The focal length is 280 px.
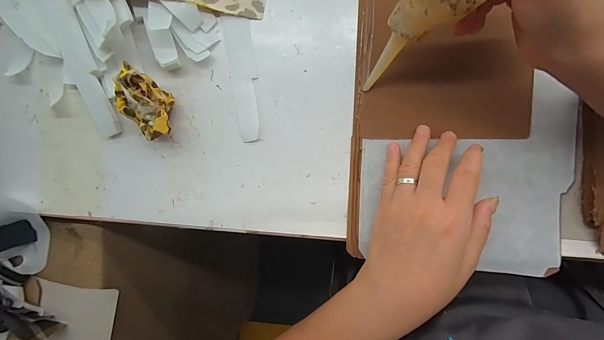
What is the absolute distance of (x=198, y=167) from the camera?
270mm

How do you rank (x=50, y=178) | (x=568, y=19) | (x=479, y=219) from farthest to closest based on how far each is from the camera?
(x=50, y=178)
(x=479, y=219)
(x=568, y=19)

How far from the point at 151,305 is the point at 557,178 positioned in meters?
0.49

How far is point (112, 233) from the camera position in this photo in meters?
0.32

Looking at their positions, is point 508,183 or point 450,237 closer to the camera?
point 450,237

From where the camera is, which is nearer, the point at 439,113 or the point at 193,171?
the point at 439,113

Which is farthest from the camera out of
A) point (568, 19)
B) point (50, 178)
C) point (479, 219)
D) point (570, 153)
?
point (50, 178)

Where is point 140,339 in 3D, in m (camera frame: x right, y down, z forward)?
(-0.216, 0.226, 0.374)

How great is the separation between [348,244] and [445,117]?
140 millimetres

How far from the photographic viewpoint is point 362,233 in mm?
254

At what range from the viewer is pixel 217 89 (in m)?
0.27

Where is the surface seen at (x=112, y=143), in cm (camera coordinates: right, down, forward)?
(-18.8, -2.7, 27.7)

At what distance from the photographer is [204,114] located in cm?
27.0

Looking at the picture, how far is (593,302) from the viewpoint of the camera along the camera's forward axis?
0.32 metres

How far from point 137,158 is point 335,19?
0.754 ft

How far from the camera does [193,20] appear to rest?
0.840 ft

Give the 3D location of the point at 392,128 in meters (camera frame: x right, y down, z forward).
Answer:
(0.081, -0.037, 0.252)

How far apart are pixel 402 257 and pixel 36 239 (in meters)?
0.38

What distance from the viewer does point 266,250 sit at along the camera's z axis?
971mm

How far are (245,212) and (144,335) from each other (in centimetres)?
27.3

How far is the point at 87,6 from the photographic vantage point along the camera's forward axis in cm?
24.7

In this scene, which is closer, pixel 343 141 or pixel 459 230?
pixel 459 230

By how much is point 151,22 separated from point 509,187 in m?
0.34
